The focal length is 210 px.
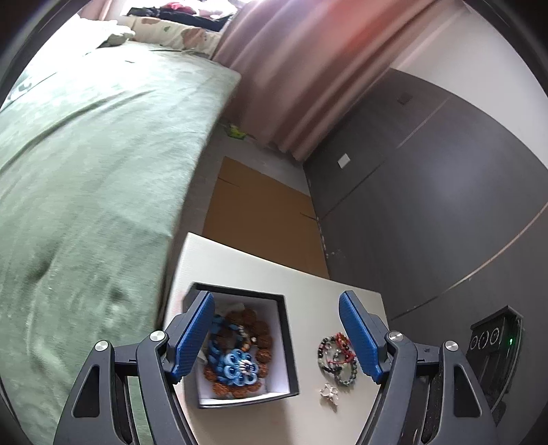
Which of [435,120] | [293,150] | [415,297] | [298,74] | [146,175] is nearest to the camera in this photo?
[146,175]

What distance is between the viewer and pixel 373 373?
0.07 metres

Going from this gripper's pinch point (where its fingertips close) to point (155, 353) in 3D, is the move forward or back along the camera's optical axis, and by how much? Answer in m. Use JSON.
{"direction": "back", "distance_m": 0.068}

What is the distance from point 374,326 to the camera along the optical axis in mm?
83

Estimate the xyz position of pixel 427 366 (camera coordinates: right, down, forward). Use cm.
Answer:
(6.4, 5.4, 5.8)

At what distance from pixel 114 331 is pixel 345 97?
164.0cm

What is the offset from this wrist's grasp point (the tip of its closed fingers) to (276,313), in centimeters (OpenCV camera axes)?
(0.1, 5.0, 9.6)

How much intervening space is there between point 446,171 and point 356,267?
2.048 feet

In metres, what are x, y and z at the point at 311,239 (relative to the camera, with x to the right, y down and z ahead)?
(0.202, 0.011, 1.188)

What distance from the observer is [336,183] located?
50.57 inches

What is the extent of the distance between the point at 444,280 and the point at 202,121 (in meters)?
0.92

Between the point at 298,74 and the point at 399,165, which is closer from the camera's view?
the point at 399,165

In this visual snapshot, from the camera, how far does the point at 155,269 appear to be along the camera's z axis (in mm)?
220

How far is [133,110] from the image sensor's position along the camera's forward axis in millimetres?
340

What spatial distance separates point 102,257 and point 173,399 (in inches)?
8.37

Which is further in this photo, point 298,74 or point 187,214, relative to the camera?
point 298,74

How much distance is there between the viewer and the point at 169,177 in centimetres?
31.1

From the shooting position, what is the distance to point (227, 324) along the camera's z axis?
0.660 ft

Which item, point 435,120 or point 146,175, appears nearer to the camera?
point 146,175

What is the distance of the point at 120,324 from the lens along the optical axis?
158mm

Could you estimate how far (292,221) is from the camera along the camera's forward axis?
1196 millimetres

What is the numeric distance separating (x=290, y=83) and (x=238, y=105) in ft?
1.29

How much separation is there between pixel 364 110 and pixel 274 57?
2.338 feet

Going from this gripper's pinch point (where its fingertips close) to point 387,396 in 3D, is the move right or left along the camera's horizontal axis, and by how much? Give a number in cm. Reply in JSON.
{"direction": "right", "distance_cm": 3.5}

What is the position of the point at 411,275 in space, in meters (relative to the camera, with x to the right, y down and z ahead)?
(0.526, 0.147, 0.689)

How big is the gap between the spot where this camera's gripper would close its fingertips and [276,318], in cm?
10.9

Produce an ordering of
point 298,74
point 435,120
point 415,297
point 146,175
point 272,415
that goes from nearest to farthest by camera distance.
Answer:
point 272,415 < point 146,175 < point 415,297 < point 435,120 < point 298,74
